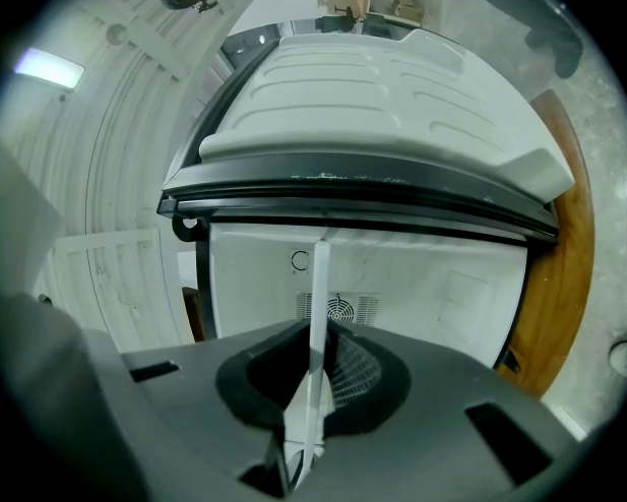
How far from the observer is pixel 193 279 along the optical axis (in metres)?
1.43

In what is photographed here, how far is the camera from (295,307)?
14.70 inches

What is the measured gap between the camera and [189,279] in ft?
4.72

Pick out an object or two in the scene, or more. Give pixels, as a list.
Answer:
- shelf (319, 293)
- open fridge door (378, 120)

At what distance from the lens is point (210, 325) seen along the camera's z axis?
16.1 centimetres

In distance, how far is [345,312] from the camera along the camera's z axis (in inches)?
14.18

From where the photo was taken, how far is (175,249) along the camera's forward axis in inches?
53.63
